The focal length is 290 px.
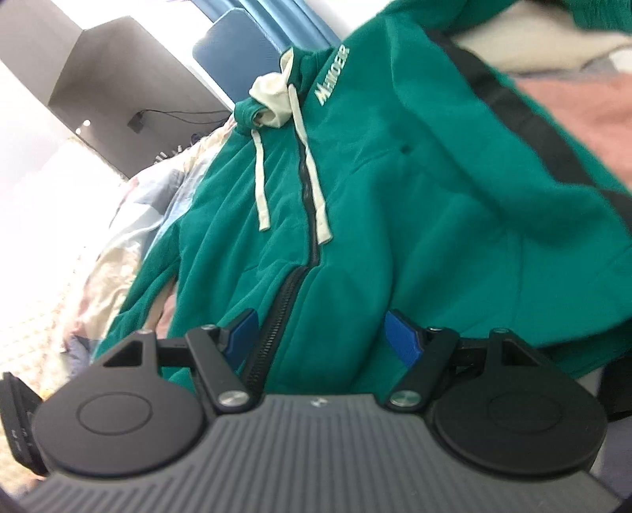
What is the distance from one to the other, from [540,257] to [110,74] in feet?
5.983

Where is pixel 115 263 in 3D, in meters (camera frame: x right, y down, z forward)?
(-0.528, 0.035, 0.626)

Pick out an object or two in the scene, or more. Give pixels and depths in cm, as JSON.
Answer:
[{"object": "blue curtain", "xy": [293, 21], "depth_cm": 153.8}, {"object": "grey wall panel", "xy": [111, 70], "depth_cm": 104.4}, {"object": "hoodie", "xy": [395, 197], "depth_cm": 24.7}]

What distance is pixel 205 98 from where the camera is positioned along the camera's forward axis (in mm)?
1281

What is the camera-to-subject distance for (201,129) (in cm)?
142.4

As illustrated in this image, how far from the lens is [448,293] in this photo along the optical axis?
0.604 feet

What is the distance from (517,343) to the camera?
2.94 inches

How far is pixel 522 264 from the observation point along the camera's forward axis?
15.7 centimetres

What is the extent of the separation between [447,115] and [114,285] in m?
0.769

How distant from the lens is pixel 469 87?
0.219 metres

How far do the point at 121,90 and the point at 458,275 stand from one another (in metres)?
1.767

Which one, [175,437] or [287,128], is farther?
[287,128]

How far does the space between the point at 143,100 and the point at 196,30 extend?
59.9 cm

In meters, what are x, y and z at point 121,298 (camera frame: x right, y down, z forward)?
(-0.487, 0.119, 0.593)

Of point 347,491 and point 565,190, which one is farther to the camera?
point 565,190

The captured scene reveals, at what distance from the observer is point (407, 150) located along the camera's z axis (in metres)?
0.271

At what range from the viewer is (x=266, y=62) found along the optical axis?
3.680 feet

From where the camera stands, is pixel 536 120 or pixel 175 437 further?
pixel 536 120
